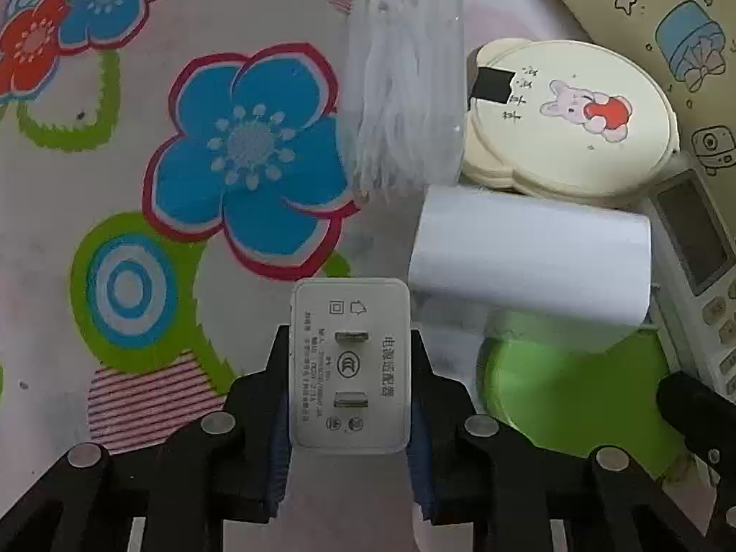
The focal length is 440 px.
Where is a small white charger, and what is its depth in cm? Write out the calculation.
Position in the image: (348, 377)
Opposite edges: (289, 365), (409, 365)
Apparent span = 409 - 289 = 120 px
Physical span ≈ 2.6 cm
Distance from the camera = focal length × physical span / apparent span = 440 × 2.6 / 120 = 9.5 cm
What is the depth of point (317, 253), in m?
0.143
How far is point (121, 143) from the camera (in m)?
0.155
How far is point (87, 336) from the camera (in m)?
0.135
